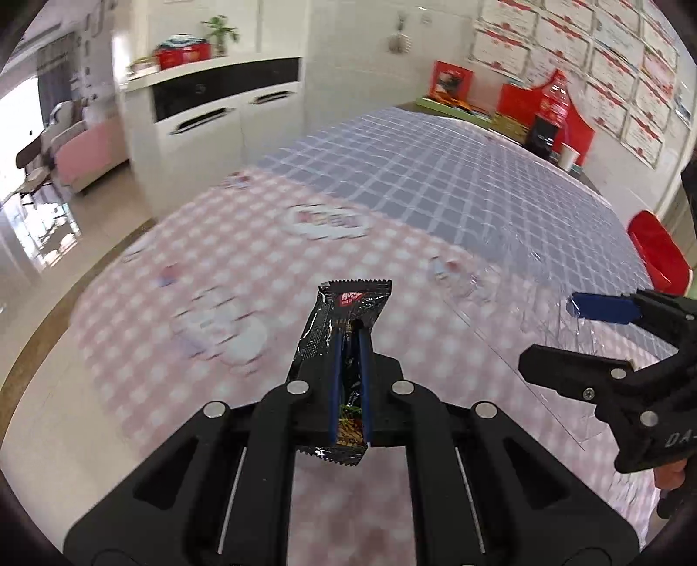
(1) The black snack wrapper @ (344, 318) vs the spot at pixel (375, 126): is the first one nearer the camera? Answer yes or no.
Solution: yes
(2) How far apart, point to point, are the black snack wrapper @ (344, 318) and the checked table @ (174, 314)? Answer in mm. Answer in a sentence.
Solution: The black snack wrapper @ (344, 318) and the checked table @ (174, 314) are 151 mm apart.
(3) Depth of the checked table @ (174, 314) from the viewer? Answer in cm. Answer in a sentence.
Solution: In camera coordinates, the checked table @ (174, 314) has a depth of 18.0 cm.
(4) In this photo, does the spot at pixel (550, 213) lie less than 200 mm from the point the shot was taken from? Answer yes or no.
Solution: no
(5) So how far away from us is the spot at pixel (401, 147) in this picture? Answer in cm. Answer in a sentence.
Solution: The distance from the camera to the spot at pixel (401, 147) is 46.3 cm.
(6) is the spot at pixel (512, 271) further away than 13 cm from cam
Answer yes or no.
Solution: yes
